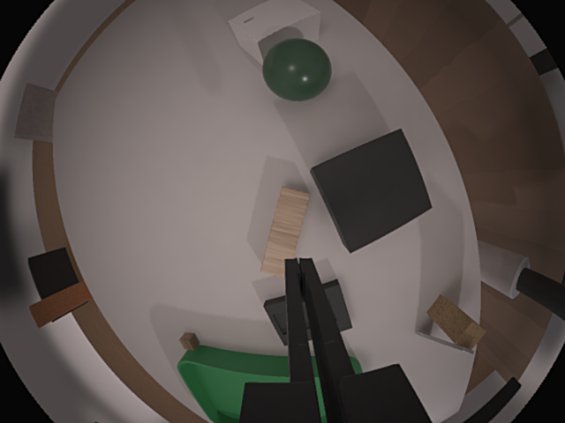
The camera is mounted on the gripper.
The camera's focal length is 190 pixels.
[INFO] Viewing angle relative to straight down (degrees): 8 deg
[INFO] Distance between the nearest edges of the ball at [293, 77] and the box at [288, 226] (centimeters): 8.4 cm
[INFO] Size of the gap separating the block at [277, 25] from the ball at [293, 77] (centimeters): 1.3 cm
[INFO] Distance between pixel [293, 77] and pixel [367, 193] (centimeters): 11.6 cm
